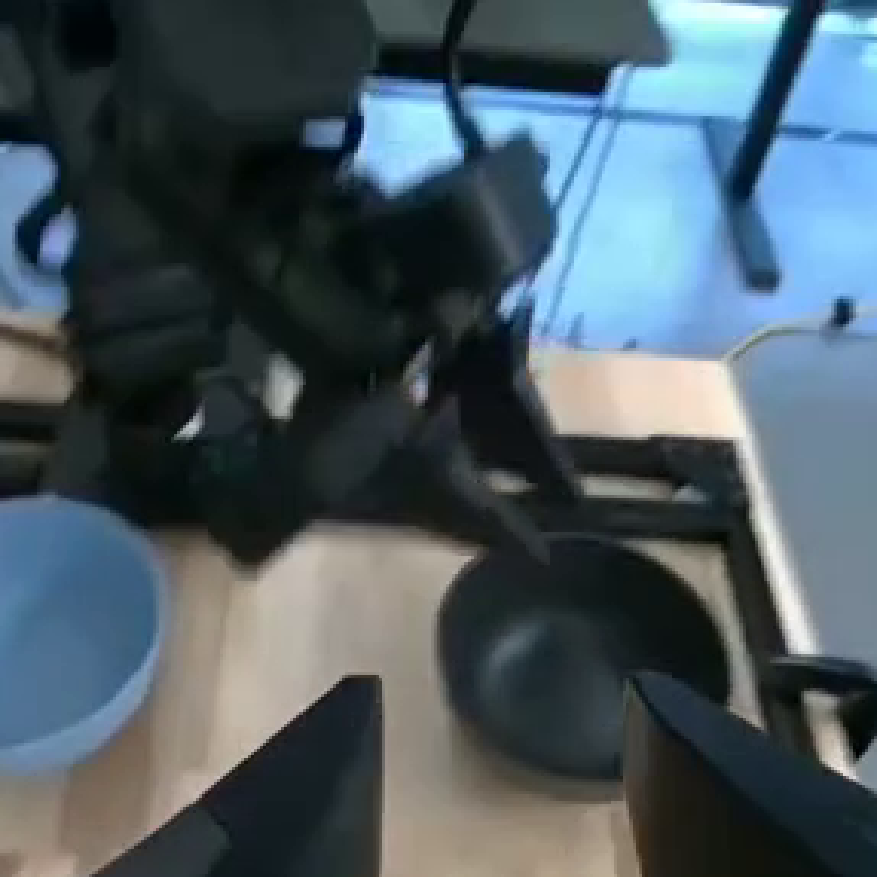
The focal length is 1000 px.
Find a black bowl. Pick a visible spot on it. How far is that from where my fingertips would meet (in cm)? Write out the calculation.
Where the fingertips would meet: pixel (520, 715), depth ~ 10.9 cm
Black bowl: pixel (591, 618), depth ~ 55.4 cm
Forward = object depth - fingertip depth = 55.4 - 10.9 = 44.5 cm
Right of the fingertips ~ 8.2 cm
Down from the fingertips ~ 2.2 cm
Distance = sqrt(forward**2 + right**2 + down**2) = sqrt(44.5**2 + 8.2**2 + 2.2**2) = 45.3 cm
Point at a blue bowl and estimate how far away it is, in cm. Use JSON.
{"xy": [7, 621], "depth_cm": 53.8}
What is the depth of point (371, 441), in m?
0.301
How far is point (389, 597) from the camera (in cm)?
60.7
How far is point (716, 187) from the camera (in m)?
2.720
